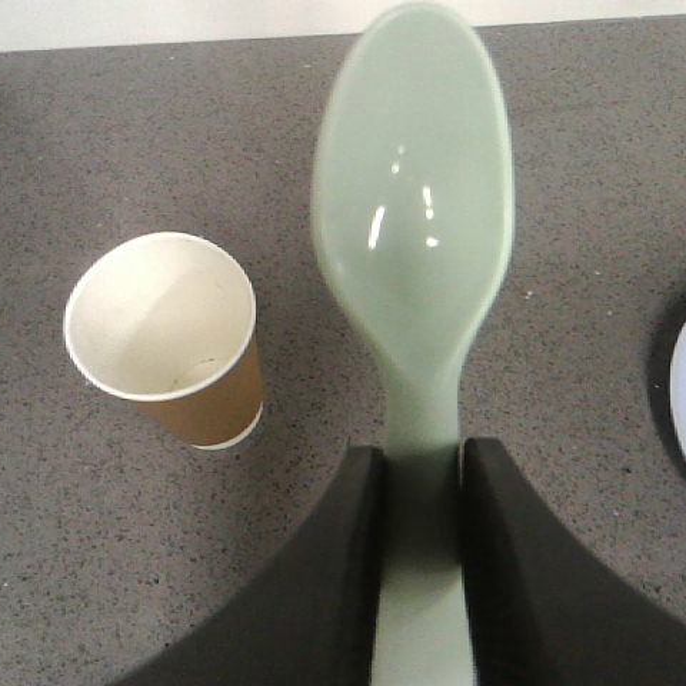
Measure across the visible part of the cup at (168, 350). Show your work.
Physical size ~ 8.6 cm
Endpoints: (133, 406), (229, 255)
Apparent size = sqrt((229 - 133)**2 + (406 - 255)**2) = 179 px
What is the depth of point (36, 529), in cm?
41.2
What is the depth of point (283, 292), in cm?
49.3
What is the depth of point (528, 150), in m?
0.567
